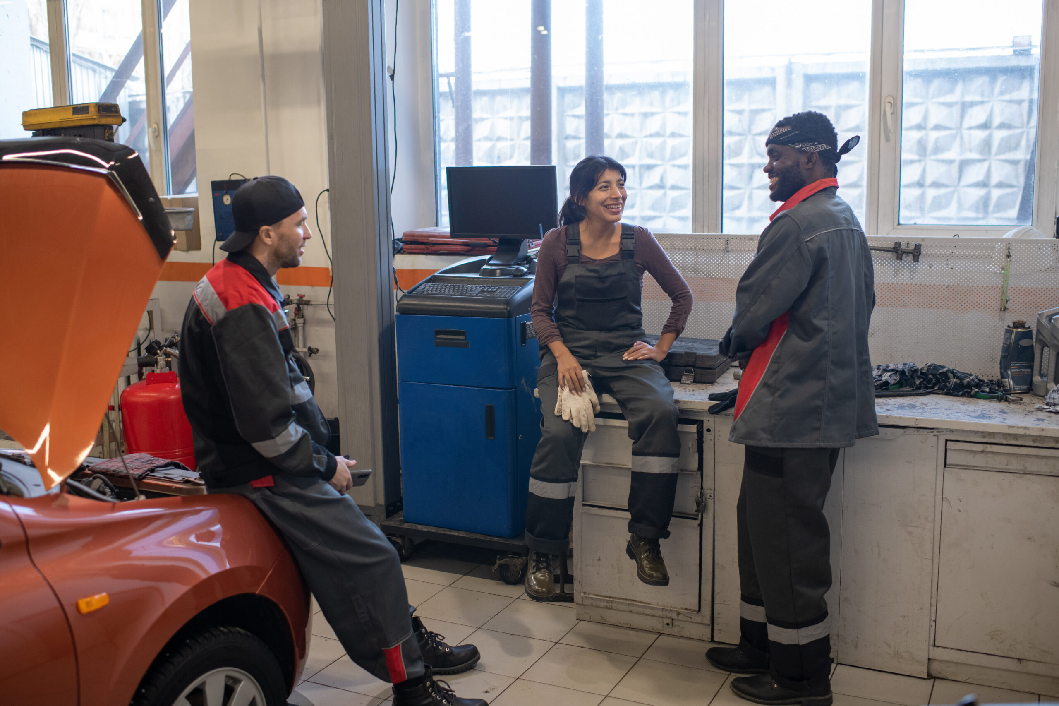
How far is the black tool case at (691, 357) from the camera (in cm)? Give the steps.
Opposite edges: (660, 362), (729, 366)
True size ≈ 25.9 cm
Size in the image = sqrt((729 - 660)^2 + (366 - 362)^2) = 69 px
Focal length ≈ 840 px
Depth = focal length * true size / size in the image = 840 * 25.9 / 69 = 315.3 cm
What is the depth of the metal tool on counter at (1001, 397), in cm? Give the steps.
Opposite edges: (975, 394), (1022, 400)
True size ≈ 16.0 cm
Size in the image = sqrt((1022 - 975)^2 + (400 - 394)^2) = 47 px
Depth = focal length * true size / size in the image = 840 * 16.0 / 47 = 286.0 cm
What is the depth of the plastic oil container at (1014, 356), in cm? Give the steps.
Opposite edges: (1020, 320), (1014, 393)
True size ≈ 25.2 cm
Size in the image = sqrt((1020 - 1014)^2 + (393 - 320)^2) = 73 px
Depth = focal length * true size / size in the image = 840 * 25.2 / 73 = 290.0 cm
